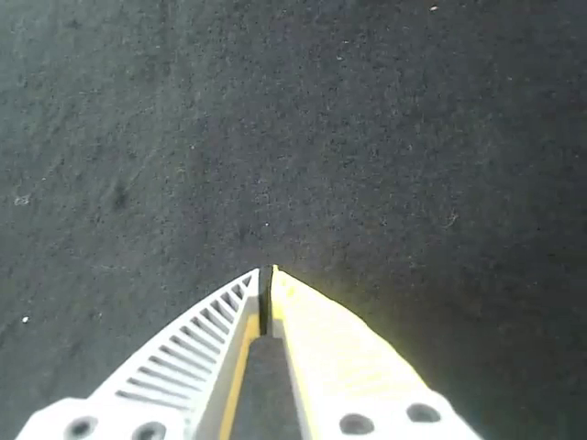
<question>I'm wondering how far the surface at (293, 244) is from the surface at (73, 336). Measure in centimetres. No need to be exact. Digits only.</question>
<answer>10</answer>
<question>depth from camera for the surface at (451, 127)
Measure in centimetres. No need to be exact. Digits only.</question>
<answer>16</answer>
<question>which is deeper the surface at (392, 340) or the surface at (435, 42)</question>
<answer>surface at (435, 42)</answer>
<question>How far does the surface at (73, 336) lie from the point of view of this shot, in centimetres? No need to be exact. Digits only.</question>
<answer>17</answer>
